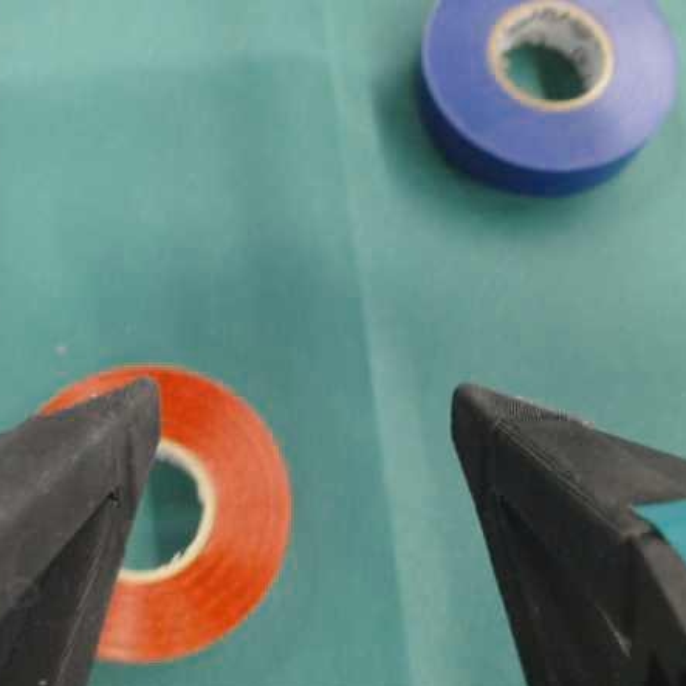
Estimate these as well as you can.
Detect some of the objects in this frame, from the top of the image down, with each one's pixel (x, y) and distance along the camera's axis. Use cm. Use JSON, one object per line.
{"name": "blue tape roll", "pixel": [624, 50], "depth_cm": 28.8}
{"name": "red tape roll", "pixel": [192, 603], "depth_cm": 24.3}

